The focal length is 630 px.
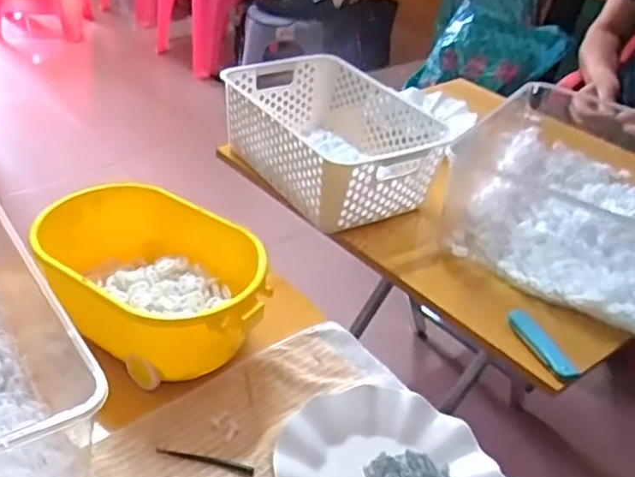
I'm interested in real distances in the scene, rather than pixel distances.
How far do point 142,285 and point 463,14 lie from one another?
1.206 meters

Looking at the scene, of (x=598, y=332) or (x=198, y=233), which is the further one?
(x=598, y=332)

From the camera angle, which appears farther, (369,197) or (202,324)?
(369,197)

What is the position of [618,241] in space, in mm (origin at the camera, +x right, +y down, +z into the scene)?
(372, 9, 863)

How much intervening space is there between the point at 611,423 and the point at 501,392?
313 mm

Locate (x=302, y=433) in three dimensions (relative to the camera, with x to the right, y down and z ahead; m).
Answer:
(-0.013, 0.169, 0.530)

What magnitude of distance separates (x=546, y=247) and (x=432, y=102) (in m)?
0.456

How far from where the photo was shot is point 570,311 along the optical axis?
0.758 meters

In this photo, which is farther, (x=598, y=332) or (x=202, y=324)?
(x=598, y=332)

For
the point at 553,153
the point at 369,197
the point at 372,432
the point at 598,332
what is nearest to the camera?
the point at 372,432

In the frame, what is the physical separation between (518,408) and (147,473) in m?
1.008

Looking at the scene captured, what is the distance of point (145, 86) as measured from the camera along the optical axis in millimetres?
2525

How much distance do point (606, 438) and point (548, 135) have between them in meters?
0.731

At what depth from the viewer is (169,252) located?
691 millimetres

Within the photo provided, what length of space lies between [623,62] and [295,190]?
35.81 inches

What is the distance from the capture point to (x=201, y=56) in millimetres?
2514

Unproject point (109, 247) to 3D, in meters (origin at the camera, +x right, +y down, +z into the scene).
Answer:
(-0.237, 0.010, 0.693)

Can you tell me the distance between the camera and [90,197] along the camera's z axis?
0.653 m

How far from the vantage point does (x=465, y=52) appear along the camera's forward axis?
5.195ft

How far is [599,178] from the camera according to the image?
0.933m

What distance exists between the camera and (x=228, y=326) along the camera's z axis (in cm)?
53.5

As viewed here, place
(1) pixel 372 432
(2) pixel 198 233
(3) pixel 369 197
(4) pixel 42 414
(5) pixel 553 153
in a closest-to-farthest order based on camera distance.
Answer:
1. (4) pixel 42 414
2. (1) pixel 372 432
3. (2) pixel 198 233
4. (3) pixel 369 197
5. (5) pixel 553 153

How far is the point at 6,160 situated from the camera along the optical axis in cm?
179.4
